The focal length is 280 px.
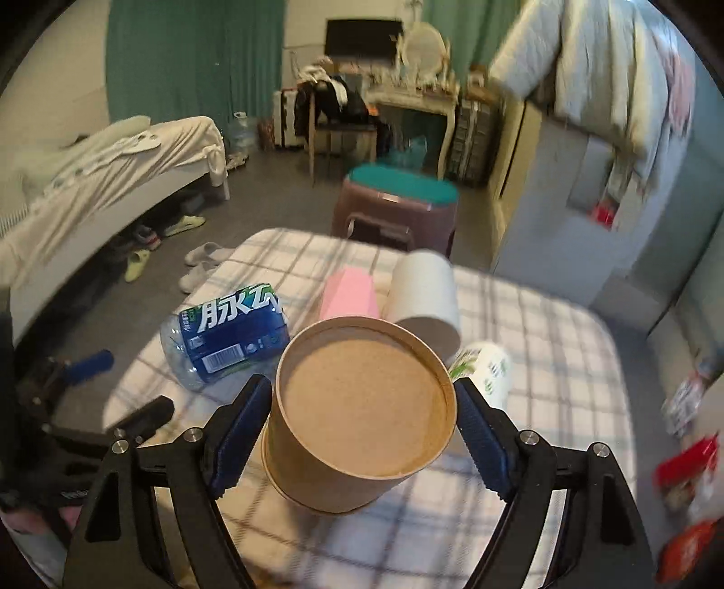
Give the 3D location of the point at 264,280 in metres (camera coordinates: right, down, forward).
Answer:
(-0.123, -0.030, 0.338)

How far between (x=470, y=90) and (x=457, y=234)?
125.5cm

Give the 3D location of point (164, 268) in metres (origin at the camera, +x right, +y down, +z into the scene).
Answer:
(-0.964, -0.173, 1.106)

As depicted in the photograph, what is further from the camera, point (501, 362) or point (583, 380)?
point (583, 380)

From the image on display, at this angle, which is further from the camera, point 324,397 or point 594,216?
point 594,216

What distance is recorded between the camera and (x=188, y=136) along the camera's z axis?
108.4 centimetres

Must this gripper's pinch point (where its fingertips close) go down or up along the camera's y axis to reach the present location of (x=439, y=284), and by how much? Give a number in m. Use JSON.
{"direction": "up", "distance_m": 0.055}

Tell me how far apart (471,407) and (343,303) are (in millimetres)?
164

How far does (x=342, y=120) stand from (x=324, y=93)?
227mm

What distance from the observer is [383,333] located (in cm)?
13.2

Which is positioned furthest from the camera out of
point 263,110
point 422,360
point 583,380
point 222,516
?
point 263,110

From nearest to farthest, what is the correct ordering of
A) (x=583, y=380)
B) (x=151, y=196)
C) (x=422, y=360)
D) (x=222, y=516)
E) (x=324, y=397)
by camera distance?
(x=324, y=397) < (x=422, y=360) < (x=222, y=516) < (x=583, y=380) < (x=151, y=196)

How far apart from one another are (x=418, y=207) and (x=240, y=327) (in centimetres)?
56.1

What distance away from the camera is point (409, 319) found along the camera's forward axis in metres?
0.23

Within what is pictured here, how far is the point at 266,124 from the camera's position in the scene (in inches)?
90.99

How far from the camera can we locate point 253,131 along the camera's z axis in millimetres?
2286

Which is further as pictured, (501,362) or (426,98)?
(426,98)

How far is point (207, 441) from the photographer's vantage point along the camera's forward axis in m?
0.07

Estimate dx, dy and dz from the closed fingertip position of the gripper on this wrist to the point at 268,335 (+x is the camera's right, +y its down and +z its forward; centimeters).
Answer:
(-8.0, -1.1, 9.5)

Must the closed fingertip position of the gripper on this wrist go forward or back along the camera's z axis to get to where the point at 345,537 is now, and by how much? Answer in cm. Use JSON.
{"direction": "forward", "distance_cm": 2.4}

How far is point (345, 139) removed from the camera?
7.445 feet

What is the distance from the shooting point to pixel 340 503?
0.357ft

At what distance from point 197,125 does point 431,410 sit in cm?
172.4

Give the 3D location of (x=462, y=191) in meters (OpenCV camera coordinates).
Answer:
(0.798, -0.900, 2.002)

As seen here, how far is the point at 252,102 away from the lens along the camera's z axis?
2.52 metres

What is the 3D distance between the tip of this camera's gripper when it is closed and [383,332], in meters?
0.03

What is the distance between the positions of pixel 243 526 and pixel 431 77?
268.1 centimetres
